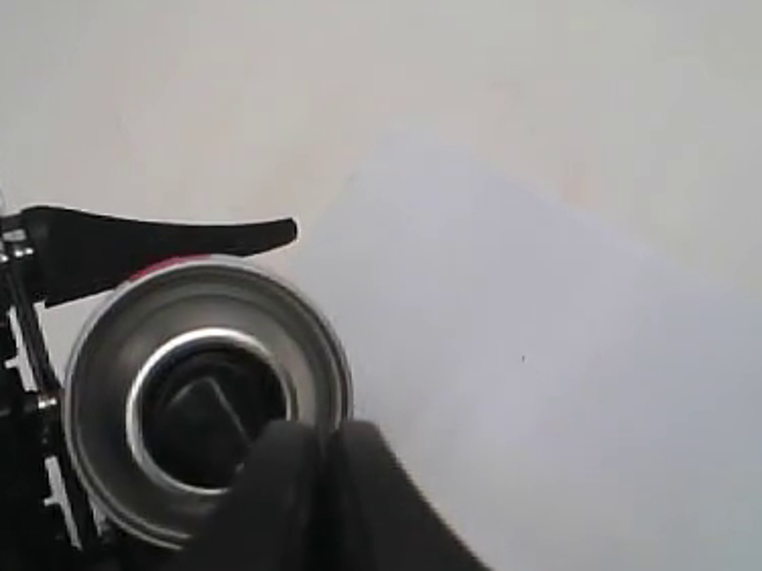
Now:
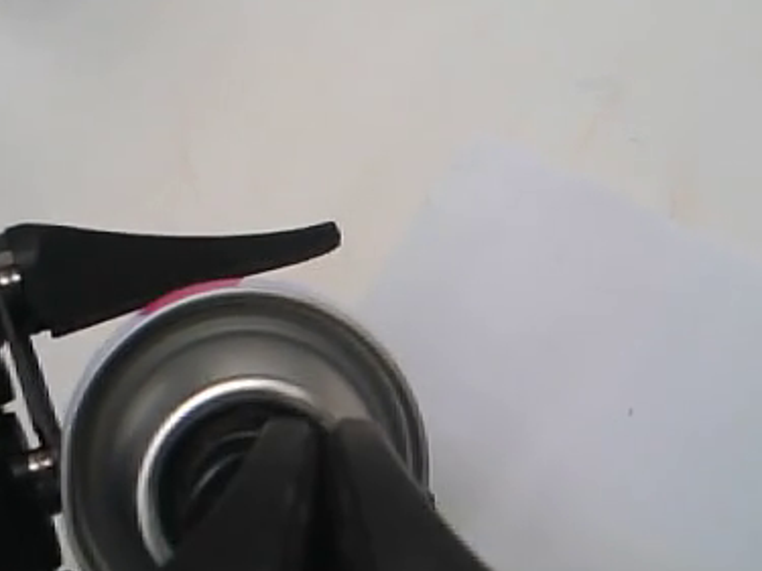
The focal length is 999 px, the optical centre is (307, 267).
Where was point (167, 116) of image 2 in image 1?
[98, 89]
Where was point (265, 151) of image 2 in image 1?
[195, 130]
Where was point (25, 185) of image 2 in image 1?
out of view
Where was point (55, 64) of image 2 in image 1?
out of view
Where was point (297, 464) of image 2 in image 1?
on the gripper
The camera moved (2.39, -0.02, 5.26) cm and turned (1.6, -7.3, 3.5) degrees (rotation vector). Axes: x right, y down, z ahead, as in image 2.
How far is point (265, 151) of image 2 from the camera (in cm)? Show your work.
In image 1: (195, 130)
Lens distortion: small
Corrected for the turn = (195, 130) rotated by (-1.6, 7.3, -3.5) degrees = (316, 162)
Disparity in x = 316 − 265 = 51 px
Pixels from centre = 316 − 307 = 9 px
Depth = (focal length × move right − pixels from centre × move ahead) ÷ disparity = (999 × 2.39 − 9 × 5.26) ÷ 51 = (2387.61 − 47.34) ÷ 51 = 2340.27 ÷ 51 = 45.9 cm
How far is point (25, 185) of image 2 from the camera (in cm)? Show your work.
In image 1: out of view, so can't triangulate
Depth ≈ 60.8 cm
